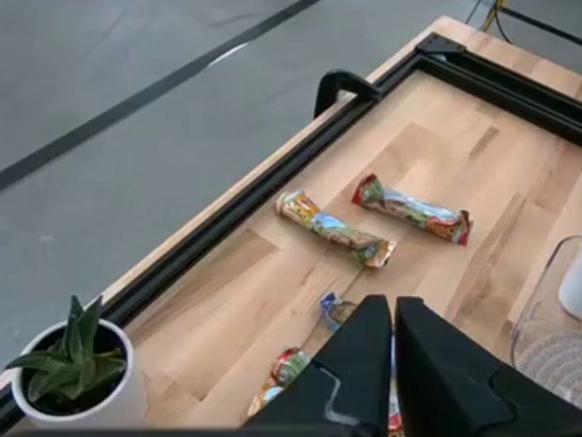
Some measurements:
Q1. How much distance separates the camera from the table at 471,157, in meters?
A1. roughly 0.640 m

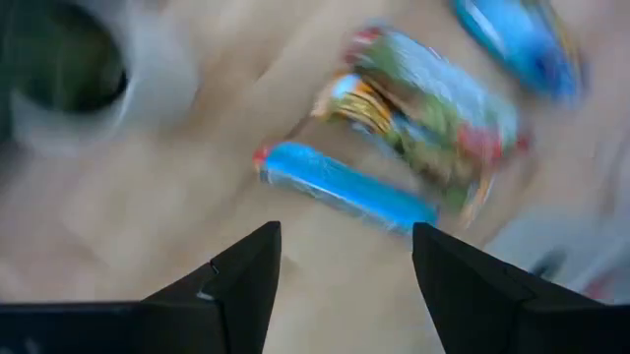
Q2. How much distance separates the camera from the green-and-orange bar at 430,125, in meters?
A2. roughly 0.197 m

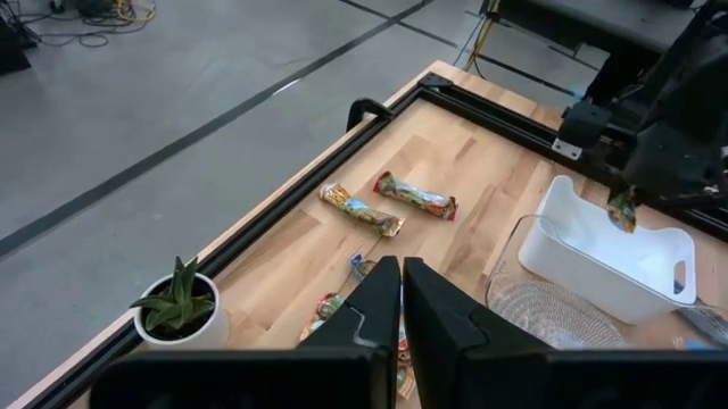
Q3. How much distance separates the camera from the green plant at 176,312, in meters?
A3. roughly 0.338 m

